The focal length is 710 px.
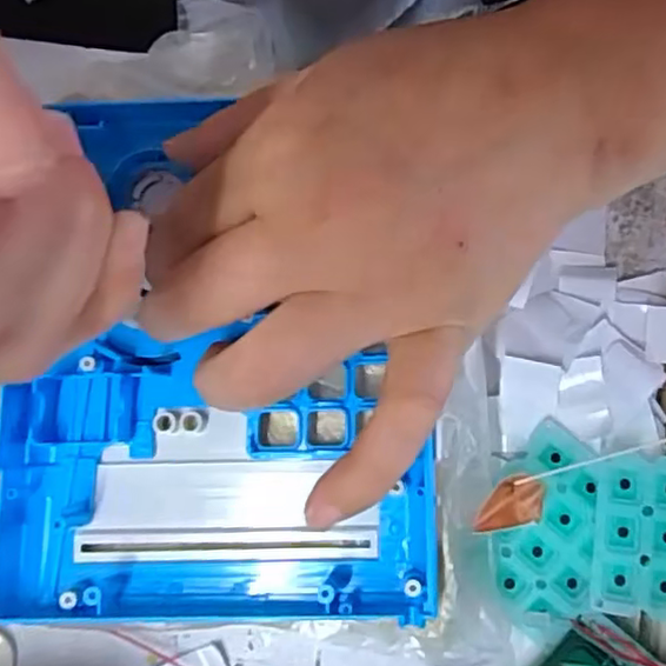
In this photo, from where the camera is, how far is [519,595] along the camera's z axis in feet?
0.786

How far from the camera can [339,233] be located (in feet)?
0.562

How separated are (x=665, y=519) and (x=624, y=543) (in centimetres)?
1.5

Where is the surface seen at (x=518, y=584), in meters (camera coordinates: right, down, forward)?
(0.064, 0.083, 0.240)

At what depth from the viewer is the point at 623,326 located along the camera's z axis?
0.245 m

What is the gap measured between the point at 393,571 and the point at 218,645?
0.256ft

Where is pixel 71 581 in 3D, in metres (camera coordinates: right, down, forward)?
(-0.078, 0.075, 0.234)

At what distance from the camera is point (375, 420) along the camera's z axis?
6.98 inches

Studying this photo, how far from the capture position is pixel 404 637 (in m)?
0.230

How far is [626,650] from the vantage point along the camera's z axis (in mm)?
225

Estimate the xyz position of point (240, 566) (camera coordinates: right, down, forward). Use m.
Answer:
(-0.027, 0.073, 0.236)

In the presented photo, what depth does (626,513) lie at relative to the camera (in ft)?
0.747

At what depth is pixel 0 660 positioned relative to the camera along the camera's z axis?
0.875 ft

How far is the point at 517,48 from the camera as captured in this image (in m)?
0.177
